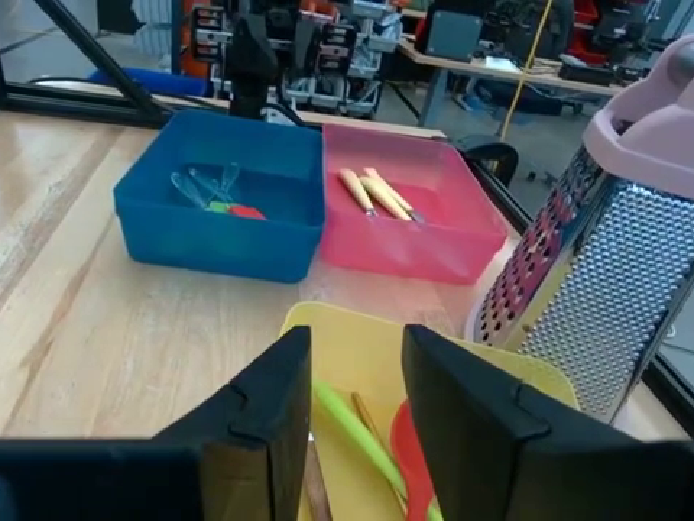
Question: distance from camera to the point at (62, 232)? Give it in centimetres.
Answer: ~42.8 cm

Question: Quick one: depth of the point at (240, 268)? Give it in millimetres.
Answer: ~425 mm

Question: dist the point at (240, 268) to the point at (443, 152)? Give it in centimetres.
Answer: ~37.1 cm

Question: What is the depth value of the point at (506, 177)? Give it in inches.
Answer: ~32.2 in

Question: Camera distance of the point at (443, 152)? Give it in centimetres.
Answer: ~66.9 cm

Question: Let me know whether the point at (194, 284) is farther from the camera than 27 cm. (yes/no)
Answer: Yes

